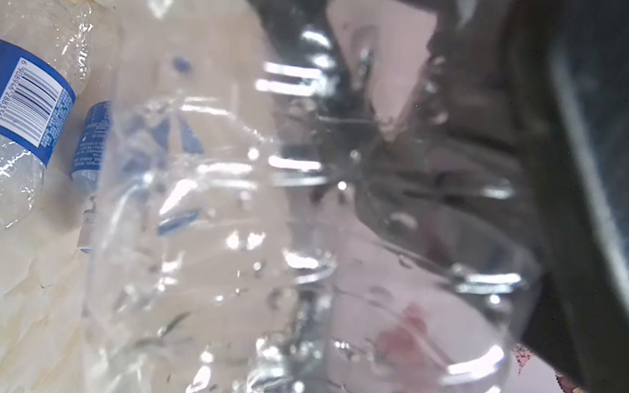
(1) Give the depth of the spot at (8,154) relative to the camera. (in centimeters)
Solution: 19.5 cm
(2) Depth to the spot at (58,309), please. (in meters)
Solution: 0.278 m
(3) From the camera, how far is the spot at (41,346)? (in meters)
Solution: 0.266 m
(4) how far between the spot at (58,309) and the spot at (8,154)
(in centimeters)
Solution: 12.4 cm
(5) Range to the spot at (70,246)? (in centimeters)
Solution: 28.7 cm
